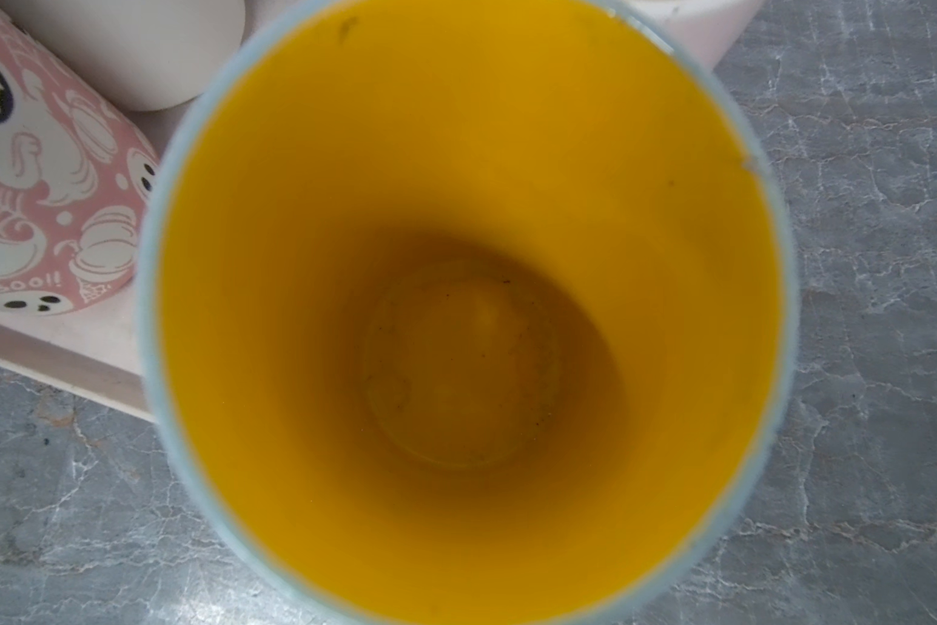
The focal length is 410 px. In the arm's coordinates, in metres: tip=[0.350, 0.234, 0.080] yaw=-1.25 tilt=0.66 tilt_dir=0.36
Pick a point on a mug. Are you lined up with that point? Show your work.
Mug: at (12, 173)
Spot straight below the gripper: (467, 508)
Error right in the picture ~ -0.125 m
Error up in the picture ~ 0.094 m
Picture right, in the arm's axes = (cos(yaw), sin(yaw)) = (cos(-1.25), sin(-1.25)) = (0.315, -0.949)
Picture up, in the arm's axes = (-sin(yaw), cos(yaw)) = (0.949, 0.315)
Move = error right * picture right + error up * picture up = -0.125 * (0.315, -0.949) + 0.094 * (0.949, 0.315) = (0.050, 0.148) m
Target = tip + move = (0.350, 0.234) + (0.050, 0.148) = (0.400, 0.382) m
Length of the move = sqrt(0.050**2 + 0.148**2) = 0.156 m
Lined up (within 0.02 m)? 0.156 >= 0.02, so no
